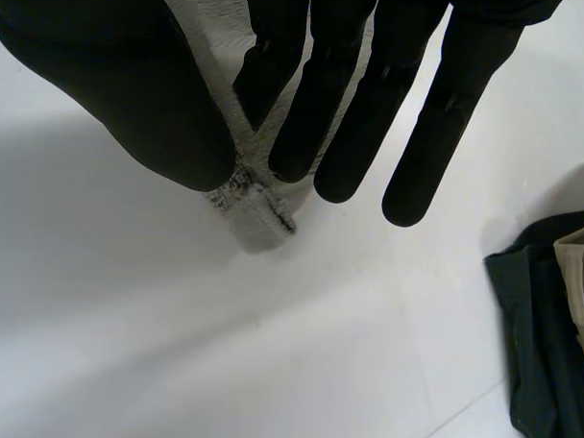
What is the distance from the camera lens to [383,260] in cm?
24.9

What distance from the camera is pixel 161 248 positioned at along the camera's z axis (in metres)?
0.183

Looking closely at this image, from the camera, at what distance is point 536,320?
293 millimetres

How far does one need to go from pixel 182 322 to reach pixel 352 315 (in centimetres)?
10.2

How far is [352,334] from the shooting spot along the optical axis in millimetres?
232

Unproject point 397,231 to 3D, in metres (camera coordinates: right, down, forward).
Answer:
(0.071, 0.008, 0.258)

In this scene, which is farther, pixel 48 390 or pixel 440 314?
pixel 440 314

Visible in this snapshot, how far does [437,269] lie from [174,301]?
7.28 inches

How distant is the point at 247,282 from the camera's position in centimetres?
20.2

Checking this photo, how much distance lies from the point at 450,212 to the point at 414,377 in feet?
0.401

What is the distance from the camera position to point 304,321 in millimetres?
217

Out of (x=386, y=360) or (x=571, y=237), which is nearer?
(x=386, y=360)

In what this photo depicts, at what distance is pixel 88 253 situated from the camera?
16.8 cm

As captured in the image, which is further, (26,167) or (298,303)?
(298,303)

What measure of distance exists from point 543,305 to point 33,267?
13.08 inches

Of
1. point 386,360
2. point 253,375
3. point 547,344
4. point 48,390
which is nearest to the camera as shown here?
point 48,390

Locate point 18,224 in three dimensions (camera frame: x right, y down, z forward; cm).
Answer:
(-11.5, 0.2, 15.7)

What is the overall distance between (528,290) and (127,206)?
0.931ft

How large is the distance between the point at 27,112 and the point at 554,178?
0.422m

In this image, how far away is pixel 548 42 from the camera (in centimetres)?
38.6

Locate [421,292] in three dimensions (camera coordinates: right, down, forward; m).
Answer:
(0.089, 0.051, 0.263)

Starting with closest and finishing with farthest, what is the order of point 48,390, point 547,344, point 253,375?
point 48,390, point 253,375, point 547,344

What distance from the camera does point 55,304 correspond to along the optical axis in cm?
16.0
